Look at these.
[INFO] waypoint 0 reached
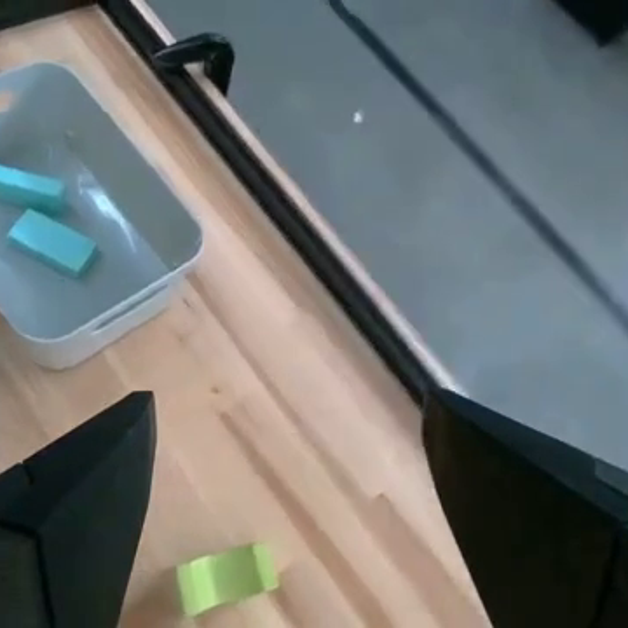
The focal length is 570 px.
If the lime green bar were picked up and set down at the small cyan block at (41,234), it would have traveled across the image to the left.
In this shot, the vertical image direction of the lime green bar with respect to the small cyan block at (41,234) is down.
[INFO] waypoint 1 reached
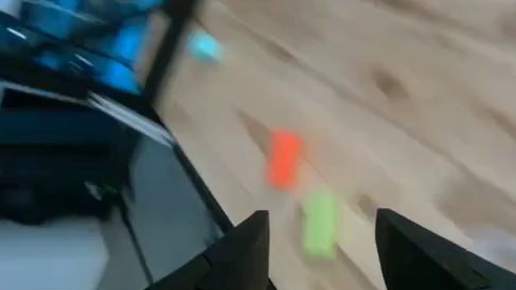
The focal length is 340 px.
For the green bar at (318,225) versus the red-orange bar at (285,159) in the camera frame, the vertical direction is down.
